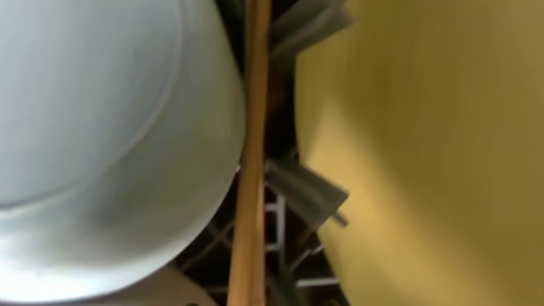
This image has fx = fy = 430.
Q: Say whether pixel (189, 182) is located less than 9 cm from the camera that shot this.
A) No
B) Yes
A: A
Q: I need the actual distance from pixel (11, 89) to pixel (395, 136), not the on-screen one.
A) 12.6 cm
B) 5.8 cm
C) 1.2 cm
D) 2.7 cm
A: A
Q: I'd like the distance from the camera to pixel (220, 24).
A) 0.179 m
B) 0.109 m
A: B
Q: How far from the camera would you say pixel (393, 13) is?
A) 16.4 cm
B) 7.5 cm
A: A
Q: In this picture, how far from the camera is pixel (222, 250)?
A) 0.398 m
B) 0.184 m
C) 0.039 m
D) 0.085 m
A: B
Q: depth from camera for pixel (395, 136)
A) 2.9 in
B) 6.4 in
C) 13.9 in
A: B
